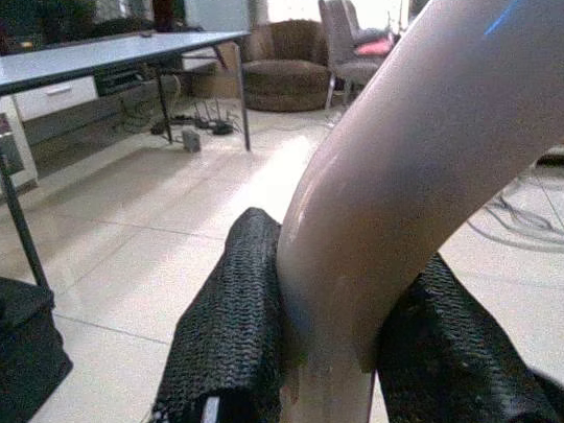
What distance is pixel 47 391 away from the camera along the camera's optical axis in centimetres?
95.4

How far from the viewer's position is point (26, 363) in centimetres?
89.3

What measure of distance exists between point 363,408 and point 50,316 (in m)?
1.040

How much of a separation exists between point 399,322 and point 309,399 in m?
0.026

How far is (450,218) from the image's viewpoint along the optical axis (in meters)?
0.060

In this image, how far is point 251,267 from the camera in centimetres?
6.8

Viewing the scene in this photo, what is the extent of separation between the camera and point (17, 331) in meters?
0.863

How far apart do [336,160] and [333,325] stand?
26mm

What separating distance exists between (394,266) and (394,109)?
2.2 cm

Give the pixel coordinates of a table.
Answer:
(75,61)

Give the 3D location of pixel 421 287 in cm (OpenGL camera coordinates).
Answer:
(2.1, -1.1, -6.4)

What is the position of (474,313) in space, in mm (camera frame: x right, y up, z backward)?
(28, -15, -61)

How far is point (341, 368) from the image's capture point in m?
0.074

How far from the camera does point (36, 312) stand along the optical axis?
35.73 inches

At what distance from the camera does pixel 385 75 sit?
62 millimetres
